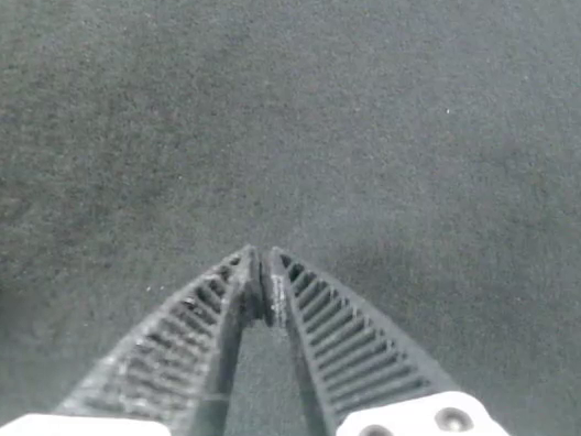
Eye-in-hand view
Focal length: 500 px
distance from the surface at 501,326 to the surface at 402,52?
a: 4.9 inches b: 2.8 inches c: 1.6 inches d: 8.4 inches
a
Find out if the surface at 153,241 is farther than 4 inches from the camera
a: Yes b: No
a
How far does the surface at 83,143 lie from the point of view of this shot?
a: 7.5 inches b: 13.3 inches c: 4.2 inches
a
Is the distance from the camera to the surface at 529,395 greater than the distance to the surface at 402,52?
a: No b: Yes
a
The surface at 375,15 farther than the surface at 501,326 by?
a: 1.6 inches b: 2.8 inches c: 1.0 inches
a
